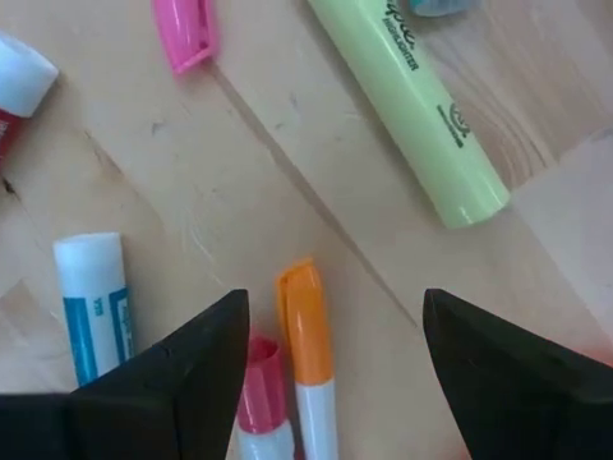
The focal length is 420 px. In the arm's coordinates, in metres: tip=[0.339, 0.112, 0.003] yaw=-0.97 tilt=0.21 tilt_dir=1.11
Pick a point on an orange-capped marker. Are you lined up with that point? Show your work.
Orange-capped marker: pixel (308, 352)
Spot straight below the gripper: (337, 280)
Offset right in the picture ≈ -0.008 m
Offset up in the picture ≈ -0.019 m
Picture right, in the arm's axes = (cos(yaw), sin(yaw)) = (cos(-0.97), sin(-0.97)) = (0.565, -0.825)
Picture up, in the arm's axes = (-sin(yaw), cos(yaw)) = (0.825, 0.565)
Move = offset right · picture right + offset up · picture up = -0.008 · (0.565, -0.825) + (-0.019) · (0.825, 0.565) = (-0.020, -0.004) m
Goal = tip + move = (0.339, 0.112) + (-0.020, -0.004) = (0.319, 0.108) m
Distance to move = √((-0.020)² + (-0.004)²) = 0.02040 m
Lined up (within 0.02 m)? 0.02040 ≥ 0.02, so no
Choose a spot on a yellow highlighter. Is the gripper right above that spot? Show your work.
Yellow highlighter: pixel (404, 107)
Spot straight below the gripper: (337, 280)
Offset right in the picture ≈ 0.016 m
Offset up in the picture ≈ 0.051 m
Picture right, in the arm's axes = (cos(yaw), sin(yaw)) = (cos(-0.97), sin(-0.97)) = (0.565, -0.825)
Picture up, in the arm's axes = (-sin(yaw), cos(yaw)) = (0.825, 0.565)
Move = offset right · picture right + offset up · picture up = 0.016 · (0.565, -0.825) + 0.051 · (0.825, 0.565) = (0.051, 0.016) m
Goal = tip + move = (0.339, 0.112) + (0.051, 0.016) = (0.390, 0.128) m
Distance to move = √(0.051² + 0.016²) = 0.053 m
Lined up (within 0.02 m)? 0.053 ≥ 0.02, so no
